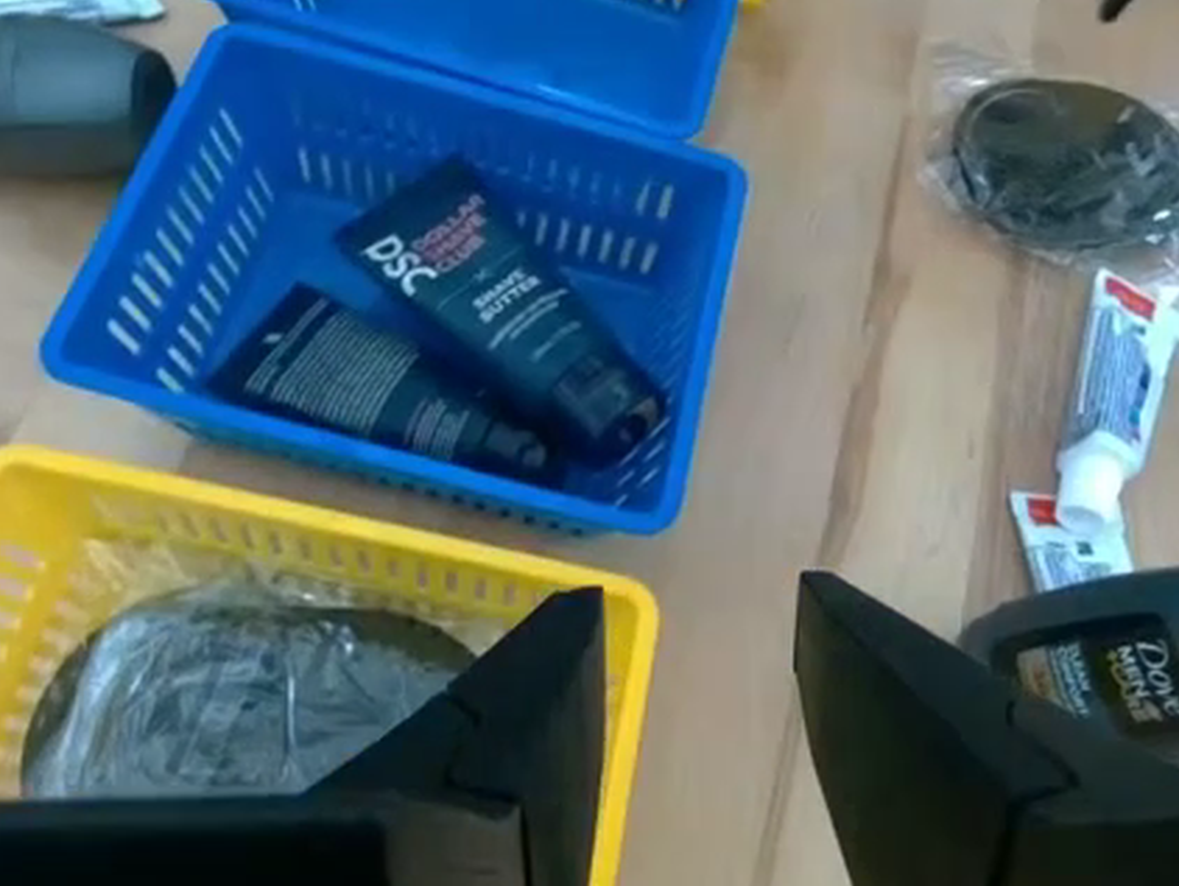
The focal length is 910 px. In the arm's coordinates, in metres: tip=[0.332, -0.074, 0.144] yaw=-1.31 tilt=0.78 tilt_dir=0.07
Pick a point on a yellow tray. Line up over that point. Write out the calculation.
Yellow tray: pixel (4, 616)
Going straight down, the gripper lands at: (550, 737)
Error right in the picture ~ -0.127 m
Error up in the picture ~ 0.020 m
Picture right, in the arm's axes = (cos(yaw), sin(yaw)) = (cos(-1.31), sin(-1.31)) = (0.258, -0.966)
Picture up, in the arm's axes = (-sin(yaw), cos(yaw)) = (0.966, 0.258)
Move = error right * picture right + error up * picture up = -0.127 * (0.258, -0.966) + 0.020 * (0.966, 0.258) = (-0.013, 0.128) m
Target = tip + move = (0.332, -0.074) + (-0.013, 0.128) = (0.319, 0.054) m
Distance to move = sqrt((-0.013)**2 + 0.128**2) = 0.129 m
Lined up to begin with (within 0.02 m)? 0.129 >= 0.02, so no
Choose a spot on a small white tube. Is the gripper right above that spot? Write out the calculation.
Small white tube: pixel (1135, 325)
Going straight down, the gripper lands at: (550, 737)
Error right in the picture ~ 0.197 m
Error up in the picture ~ 0.135 m
Picture right, in the arm's axes = (cos(yaw), sin(yaw)) = (cos(-1.31), sin(-1.31)) = (0.258, -0.966)
Picture up, in the arm's axes = (-sin(yaw), cos(yaw)) = (0.966, 0.258)
Move = error right * picture right + error up * picture up = 0.197 * (0.258, -0.966) + 0.135 * (0.966, 0.258) = (0.181, -0.155) m
Target = tip + move = (0.332, -0.074) + (0.181, -0.155) = (0.513, -0.229) m
Distance to move = sqrt(0.181**2 + (-0.155)**2) = 0.238 m
Lined up (within 0.02 m)? 0.238 >= 0.02, so no
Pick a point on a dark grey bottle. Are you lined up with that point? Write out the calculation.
Dark grey bottle: pixel (29, 93)
Going straight down, the gripper lands at: (550, 737)
Error right in the picture ~ -0.155 m
Error up in the picture ~ 0.165 m
Picture right, in the arm's axes = (cos(yaw), sin(yaw)) = (cos(-1.31), sin(-1.31)) = (0.258, -0.966)
Picture up, in the arm's axes = (-sin(yaw), cos(yaw)) = (0.966, 0.258)
Move = error right * picture right + error up * picture up = -0.155 * (0.258, -0.966) + 0.165 * (0.966, 0.258) = (0.119, 0.192) m
Target = tip + move = (0.332, -0.074) + (0.119, 0.192) = (0.451, 0.118) m
Distance to move = sqrt(0.119**2 + 0.192**2) = 0.226 m
Lined up (within 0.02 m)? 0.226 >= 0.02, so no
